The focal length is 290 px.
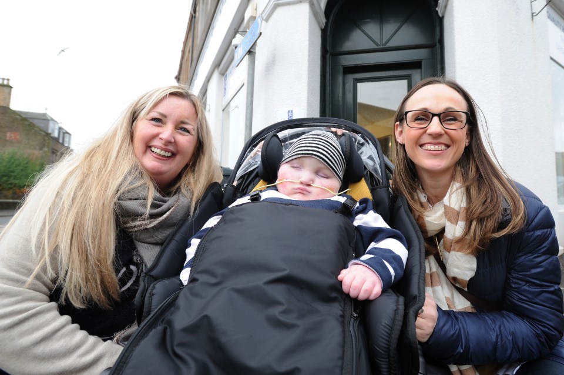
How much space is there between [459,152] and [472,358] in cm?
91

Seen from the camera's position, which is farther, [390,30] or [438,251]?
[390,30]

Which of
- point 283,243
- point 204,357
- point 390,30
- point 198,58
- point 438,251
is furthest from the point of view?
point 198,58

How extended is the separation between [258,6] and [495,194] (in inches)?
187

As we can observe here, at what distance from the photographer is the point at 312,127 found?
2.06 m

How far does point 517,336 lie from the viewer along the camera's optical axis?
1203 millimetres

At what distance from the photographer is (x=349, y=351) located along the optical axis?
88 cm

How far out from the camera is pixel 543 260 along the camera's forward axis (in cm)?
126

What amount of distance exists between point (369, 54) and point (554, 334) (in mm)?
4133

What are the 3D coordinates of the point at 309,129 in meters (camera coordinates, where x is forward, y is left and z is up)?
(2.06, -0.20, 0.42)

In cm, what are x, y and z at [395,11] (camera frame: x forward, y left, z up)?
(436, -171, 267)

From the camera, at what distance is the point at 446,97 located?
1423 millimetres

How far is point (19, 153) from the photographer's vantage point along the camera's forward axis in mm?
28047

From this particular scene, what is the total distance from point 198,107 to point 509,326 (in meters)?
1.93

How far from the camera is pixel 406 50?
168 inches

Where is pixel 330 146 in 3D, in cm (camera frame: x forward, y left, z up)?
(165, -28, 23)

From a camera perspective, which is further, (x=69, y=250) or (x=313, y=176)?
(x=313, y=176)

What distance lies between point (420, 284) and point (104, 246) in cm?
135

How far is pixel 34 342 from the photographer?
1069 mm

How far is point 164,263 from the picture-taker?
1.31 meters

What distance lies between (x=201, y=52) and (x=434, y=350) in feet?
35.3

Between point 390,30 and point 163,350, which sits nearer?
point 163,350

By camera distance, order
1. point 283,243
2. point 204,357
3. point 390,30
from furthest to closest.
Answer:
point 390,30 → point 283,243 → point 204,357
